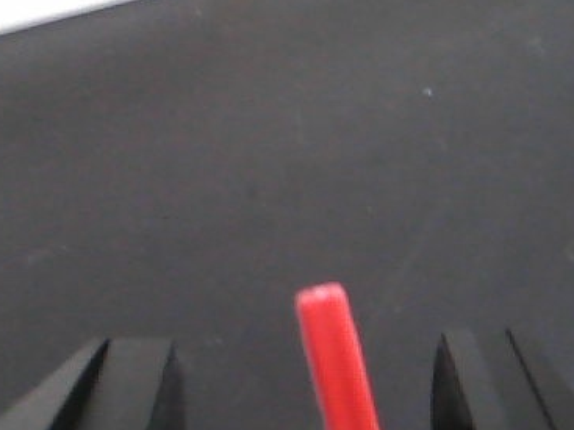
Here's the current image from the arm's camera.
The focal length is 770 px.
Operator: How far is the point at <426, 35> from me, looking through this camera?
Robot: The depth is 36.5 centimetres.
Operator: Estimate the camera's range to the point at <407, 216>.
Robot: 28.1 centimetres or so.
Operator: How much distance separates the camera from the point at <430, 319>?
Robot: The camera is 24.9 centimetres from the point at <430, 319>.
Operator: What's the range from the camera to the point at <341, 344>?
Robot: Around 9.4 centimetres.
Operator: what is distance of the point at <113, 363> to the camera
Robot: I'd say 10.5 centimetres.
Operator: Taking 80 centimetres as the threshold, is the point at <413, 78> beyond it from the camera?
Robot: no
